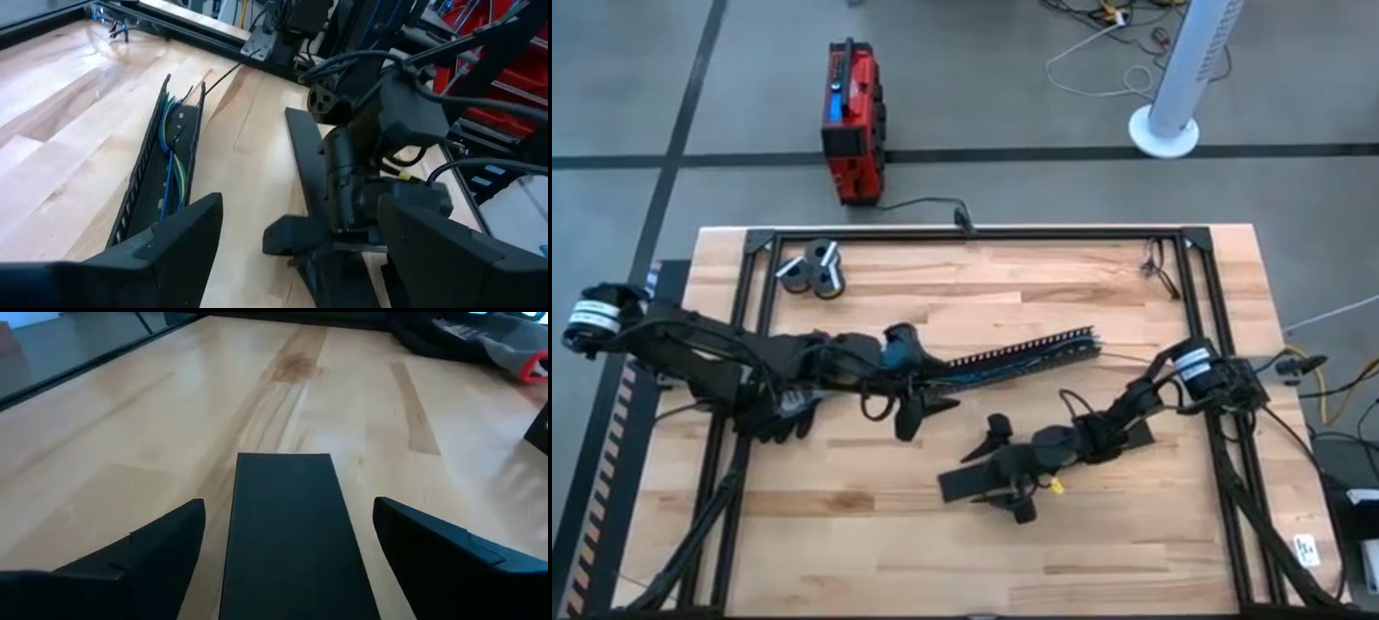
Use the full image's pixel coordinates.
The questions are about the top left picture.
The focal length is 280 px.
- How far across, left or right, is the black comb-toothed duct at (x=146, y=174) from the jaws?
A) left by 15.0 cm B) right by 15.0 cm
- A
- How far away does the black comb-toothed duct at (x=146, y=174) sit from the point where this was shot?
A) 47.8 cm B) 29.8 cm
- B
